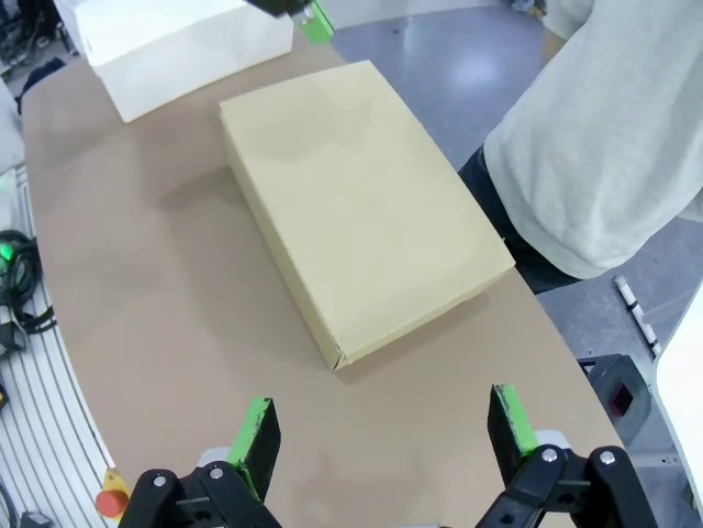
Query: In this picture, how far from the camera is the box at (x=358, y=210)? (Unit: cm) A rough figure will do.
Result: Approximately 41 centimetres.
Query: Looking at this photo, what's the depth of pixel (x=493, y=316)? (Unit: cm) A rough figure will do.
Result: Approximately 51 centimetres.
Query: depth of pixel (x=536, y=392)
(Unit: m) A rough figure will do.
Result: Approximately 0.48 metres.
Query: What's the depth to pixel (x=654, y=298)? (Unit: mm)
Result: Approximately 1598 millimetres.
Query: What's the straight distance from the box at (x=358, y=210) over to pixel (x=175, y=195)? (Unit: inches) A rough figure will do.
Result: Approximately 11 inches.
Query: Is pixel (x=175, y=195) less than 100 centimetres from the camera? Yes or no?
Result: Yes.
